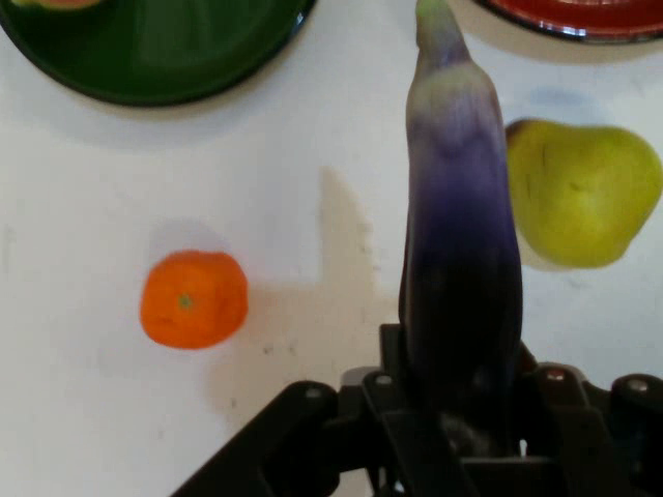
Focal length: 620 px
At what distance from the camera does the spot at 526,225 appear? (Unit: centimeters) The range from the camera to the spot at 526,225 is 31.6 centimeters.
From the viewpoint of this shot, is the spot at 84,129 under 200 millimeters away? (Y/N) N
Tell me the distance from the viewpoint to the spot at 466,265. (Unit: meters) The spot at 466,265 appears at a camera distance of 0.138 meters.
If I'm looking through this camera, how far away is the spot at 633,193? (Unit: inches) The camera sees the spot at 633,193 at a depth of 11.5 inches.
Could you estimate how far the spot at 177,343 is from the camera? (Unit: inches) The distance from the camera to the spot at 177,343 is 14.3 inches.
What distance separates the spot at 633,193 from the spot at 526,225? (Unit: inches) The spot at 633,193 and the spot at 526,225 are 2.0 inches apart.
